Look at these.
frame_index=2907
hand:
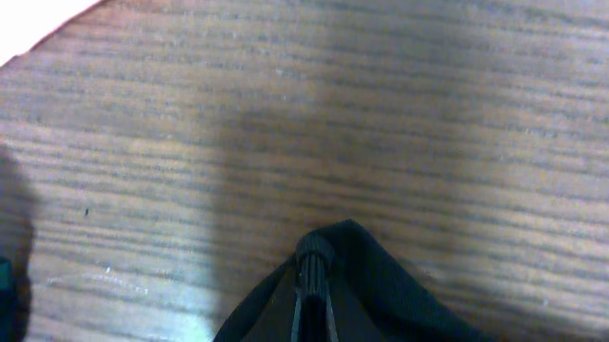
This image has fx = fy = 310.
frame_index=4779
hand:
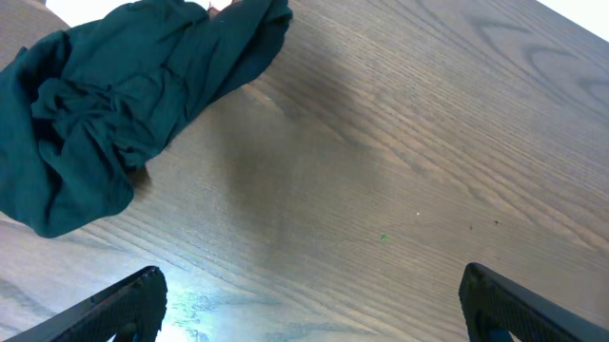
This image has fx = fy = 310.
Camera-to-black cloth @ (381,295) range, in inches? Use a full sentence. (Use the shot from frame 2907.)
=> The distance between the lens and the black cloth @ (381,295) is 3.8 inches.
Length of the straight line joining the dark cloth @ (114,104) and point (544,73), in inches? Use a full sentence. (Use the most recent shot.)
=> distance from the dark cloth @ (114,104) to point (544,73) is roughly 21.7 inches
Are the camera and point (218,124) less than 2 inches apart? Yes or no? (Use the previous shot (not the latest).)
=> no
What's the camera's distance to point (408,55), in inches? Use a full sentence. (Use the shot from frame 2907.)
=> From where the picture was taken, point (408,55) is about 3.9 inches away.
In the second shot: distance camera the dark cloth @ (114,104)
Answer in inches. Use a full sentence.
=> The photo places the dark cloth @ (114,104) at a depth of 9.8 inches.
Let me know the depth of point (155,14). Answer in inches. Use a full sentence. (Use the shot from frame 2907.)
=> In camera coordinates, point (155,14) has a depth of 4.1 inches.
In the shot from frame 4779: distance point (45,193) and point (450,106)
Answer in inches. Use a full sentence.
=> Taking depth into account, point (45,193) and point (450,106) are 16.6 inches apart.
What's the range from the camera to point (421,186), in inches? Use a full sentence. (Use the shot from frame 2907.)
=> Along the camera's viewing axis, point (421,186) is 3.9 inches out.
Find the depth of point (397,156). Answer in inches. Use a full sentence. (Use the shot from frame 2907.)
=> Point (397,156) appears at a camera distance of 3.9 inches.
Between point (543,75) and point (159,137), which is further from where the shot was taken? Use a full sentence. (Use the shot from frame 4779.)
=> Seen from the camera, of point (159,137) and point (543,75) the further one is point (543,75).
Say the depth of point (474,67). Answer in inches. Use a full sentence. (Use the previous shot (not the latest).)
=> Point (474,67) has a depth from the camera of 3.9 inches.
